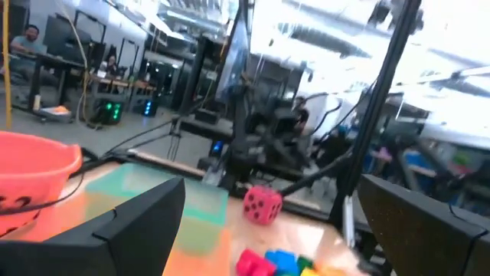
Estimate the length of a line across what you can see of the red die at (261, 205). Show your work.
Physical size ≈ 10.0 cm
Edges: (243, 199), (279, 211)
Size in the image = √((279 − 243)² + (211 − 199)²) = 38 px
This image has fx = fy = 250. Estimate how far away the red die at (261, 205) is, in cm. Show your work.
Distance = focal length × physical size / size in the image = 250 × 10.0 / 38 = 65.8 cm
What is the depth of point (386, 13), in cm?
407.3
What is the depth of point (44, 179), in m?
0.29
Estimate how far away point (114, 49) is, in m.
4.56
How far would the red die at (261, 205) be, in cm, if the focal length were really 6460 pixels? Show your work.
Distance = focal length × physical size / size in the image = 6460 × 10.0 / 38 = 1700.0 cm
